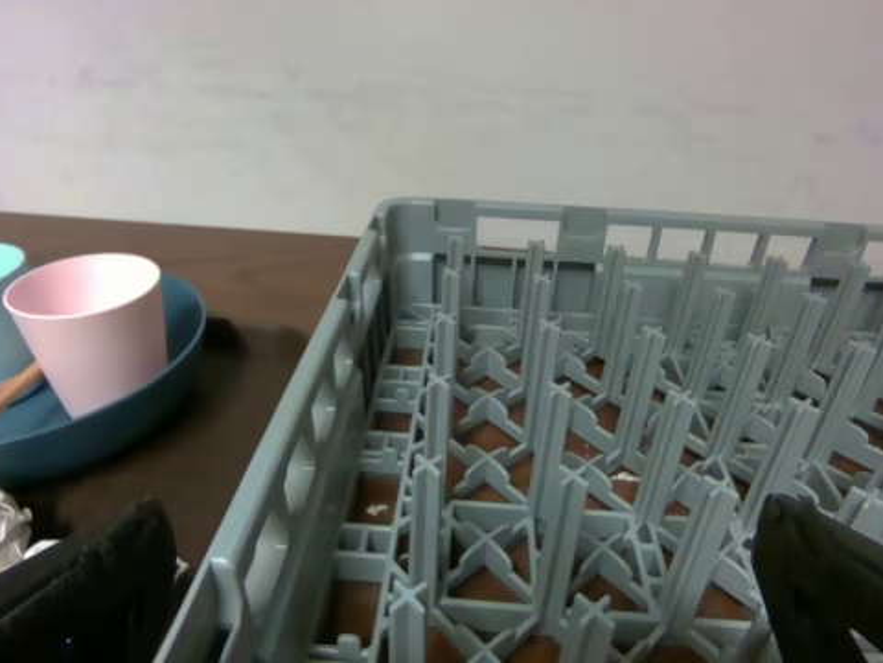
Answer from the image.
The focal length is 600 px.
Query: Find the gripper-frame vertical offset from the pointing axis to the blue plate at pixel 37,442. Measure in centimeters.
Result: 9.6 down
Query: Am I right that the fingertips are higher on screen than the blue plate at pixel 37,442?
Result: no
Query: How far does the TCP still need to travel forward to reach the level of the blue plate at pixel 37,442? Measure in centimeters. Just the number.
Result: 16.1
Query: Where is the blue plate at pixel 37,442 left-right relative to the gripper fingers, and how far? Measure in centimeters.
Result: 19.8 left
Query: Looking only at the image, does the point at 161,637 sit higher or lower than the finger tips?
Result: lower
